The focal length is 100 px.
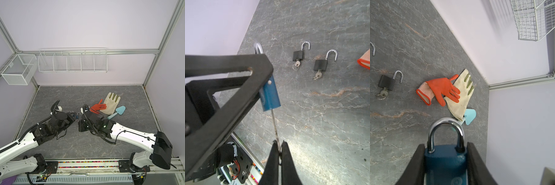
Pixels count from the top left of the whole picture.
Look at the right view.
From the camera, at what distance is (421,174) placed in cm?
7.1

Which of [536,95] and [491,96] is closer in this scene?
[536,95]

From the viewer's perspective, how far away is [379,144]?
20.5cm

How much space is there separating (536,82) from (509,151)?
1.495 ft

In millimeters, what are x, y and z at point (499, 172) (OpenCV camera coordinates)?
(195, 418, 634)

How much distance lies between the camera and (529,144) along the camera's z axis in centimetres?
64.7

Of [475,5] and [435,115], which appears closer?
[435,115]

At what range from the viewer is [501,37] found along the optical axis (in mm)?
578

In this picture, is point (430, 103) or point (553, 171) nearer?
point (553, 171)

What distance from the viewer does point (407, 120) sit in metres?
0.27

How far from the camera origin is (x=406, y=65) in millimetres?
285

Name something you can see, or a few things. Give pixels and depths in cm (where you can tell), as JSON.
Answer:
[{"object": "orange glove", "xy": [441, 88], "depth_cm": 36.1}, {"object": "cream glove", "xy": [462, 96]}]

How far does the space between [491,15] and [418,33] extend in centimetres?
34.3

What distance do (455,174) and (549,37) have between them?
690mm

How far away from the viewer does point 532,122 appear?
2.275 feet

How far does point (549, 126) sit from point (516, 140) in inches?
7.10

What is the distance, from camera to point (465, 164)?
8.4cm

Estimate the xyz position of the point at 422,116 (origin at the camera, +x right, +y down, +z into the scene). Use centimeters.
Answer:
(-12.7, 7.1, 31.2)
